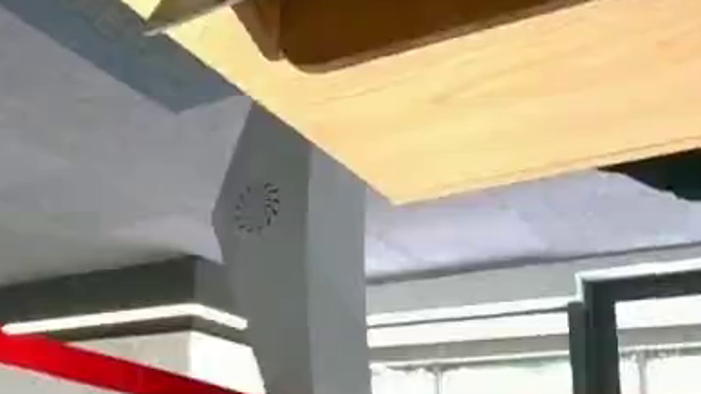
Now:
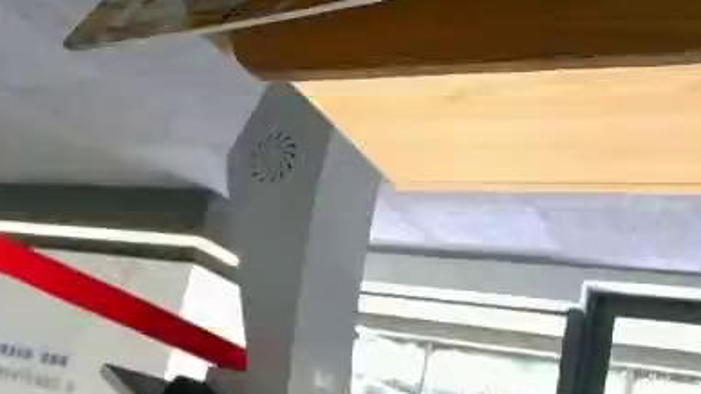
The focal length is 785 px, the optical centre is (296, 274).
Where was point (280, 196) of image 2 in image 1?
[271, 241]
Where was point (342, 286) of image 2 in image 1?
[350, 316]
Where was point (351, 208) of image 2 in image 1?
[342, 239]
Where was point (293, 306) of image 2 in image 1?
[304, 346]
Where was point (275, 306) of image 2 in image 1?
[286, 349]
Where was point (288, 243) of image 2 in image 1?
[287, 285]
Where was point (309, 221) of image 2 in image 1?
[304, 260]
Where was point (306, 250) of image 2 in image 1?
[306, 289]
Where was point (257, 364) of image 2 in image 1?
out of view
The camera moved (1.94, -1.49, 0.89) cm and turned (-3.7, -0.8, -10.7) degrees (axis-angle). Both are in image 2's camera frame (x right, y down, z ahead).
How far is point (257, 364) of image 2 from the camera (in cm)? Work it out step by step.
Match in image 1: out of view, so can't triangulate
Depth by eye: about 120.2 cm
